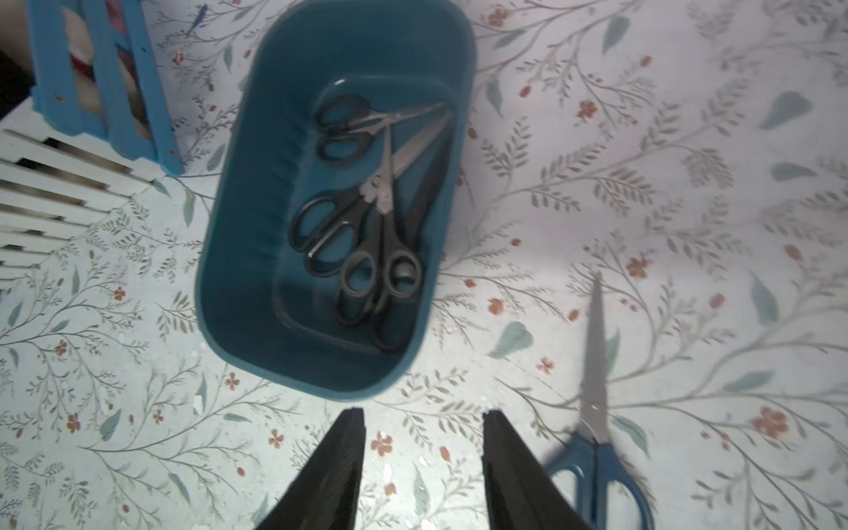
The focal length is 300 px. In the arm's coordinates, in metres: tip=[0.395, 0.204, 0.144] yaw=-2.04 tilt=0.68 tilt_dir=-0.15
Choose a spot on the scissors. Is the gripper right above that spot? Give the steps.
Scissors: pixel (590, 459)
Where the gripper would land: (464, 367)
Offset right in the picture ≈ 0.079 m
Offset up in the picture ≈ -0.047 m
Picture right, in the arm's axes = (cos(yaw), sin(yaw)) = (cos(-2.04), sin(-2.04)) = (-0.452, -0.892)
Picture up, in the arm's axes = (-sin(yaw), cos(yaw)) = (0.892, -0.452)
Move = offset right · picture right + offset up · picture up = 0.079 · (-0.452, -0.892) + (-0.047) · (0.892, -0.452) = (-0.078, -0.049) m
New position = tip + move = (0.395, 0.204) + (-0.078, -0.049) = (0.317, 0.155) m
Distance to move = √((-0.078)² + (-0.049)²) = 0.092 m
Lined up (within 0.02 m)? 0.092 ≥ 0.02, so no
